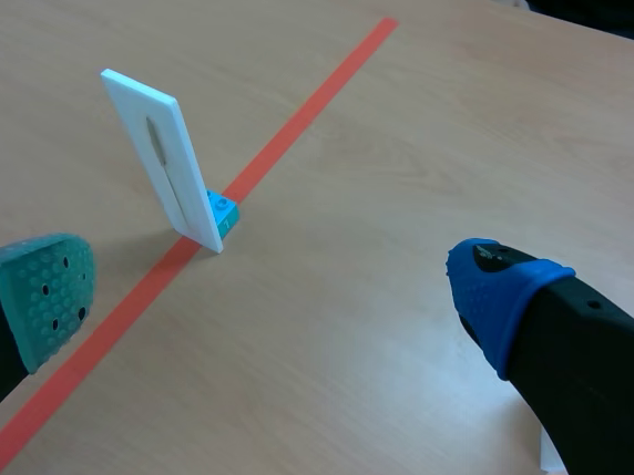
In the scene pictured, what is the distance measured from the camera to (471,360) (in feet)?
0.972

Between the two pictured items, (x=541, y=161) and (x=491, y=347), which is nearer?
(x=491, y=347)

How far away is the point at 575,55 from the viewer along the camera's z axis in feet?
1.530

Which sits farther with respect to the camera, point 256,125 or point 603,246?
point 256,125

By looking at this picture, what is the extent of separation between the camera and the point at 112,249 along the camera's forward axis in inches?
13.67

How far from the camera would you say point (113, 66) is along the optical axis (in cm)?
47.2

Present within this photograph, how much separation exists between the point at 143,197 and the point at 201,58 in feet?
0.634

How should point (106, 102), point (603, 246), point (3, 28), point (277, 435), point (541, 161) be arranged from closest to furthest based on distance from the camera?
point (277, 435), point (603, 246), point (541, 161), point (106, 102), point (3, 28)

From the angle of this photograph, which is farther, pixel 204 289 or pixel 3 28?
pixel 3 28

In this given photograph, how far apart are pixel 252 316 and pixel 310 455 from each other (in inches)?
4.03

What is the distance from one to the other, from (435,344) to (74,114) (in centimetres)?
40.4

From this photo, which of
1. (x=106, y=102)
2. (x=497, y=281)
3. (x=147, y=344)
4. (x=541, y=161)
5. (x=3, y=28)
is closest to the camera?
(x=497, y=281)

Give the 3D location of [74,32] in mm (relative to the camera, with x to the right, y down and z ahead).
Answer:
(-287, -243, 509)

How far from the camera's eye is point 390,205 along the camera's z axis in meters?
0.366

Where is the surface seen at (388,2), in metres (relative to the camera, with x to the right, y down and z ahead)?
(0.087, -0.286, 0.527)

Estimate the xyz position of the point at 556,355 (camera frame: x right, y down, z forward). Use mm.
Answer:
(47, 23, 83)

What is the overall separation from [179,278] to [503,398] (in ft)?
0.807

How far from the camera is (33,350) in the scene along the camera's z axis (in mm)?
91

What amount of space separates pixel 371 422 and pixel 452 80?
1.136 ft

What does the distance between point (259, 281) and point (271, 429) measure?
0.106m

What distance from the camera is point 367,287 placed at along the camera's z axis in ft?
1.071

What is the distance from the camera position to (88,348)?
0.304 metres

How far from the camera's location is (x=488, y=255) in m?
0.104
